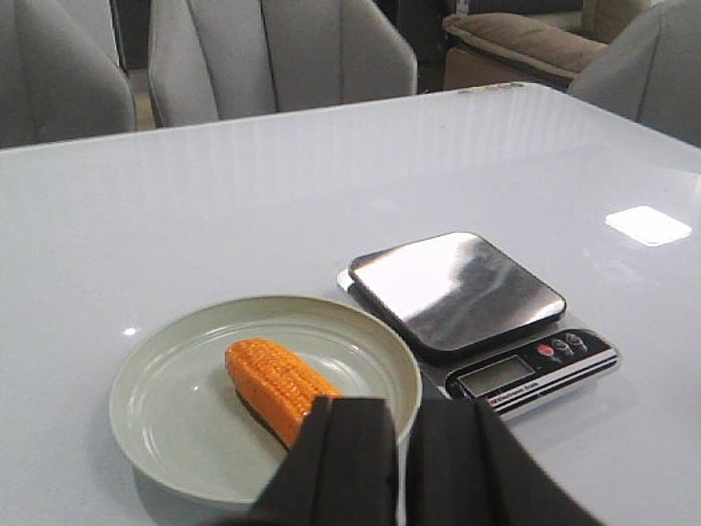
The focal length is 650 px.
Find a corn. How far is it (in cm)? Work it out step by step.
Location: (278, 387)
Endpoints: (250, 407), (298, 356)
Size in pixels = sqrt((298 - 250)^2 + (407 - 356)^2) = 70 px
Physical size: about 4.4 cm
Depth = focal length * physical size / size in pixels = 650 * 4.4 / 70 = 40.9 cm
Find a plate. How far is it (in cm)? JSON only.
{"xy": [183, 427], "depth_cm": 42.1}
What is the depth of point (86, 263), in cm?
59.8
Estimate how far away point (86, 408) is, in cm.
44.3
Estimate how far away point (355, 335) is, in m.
0.50
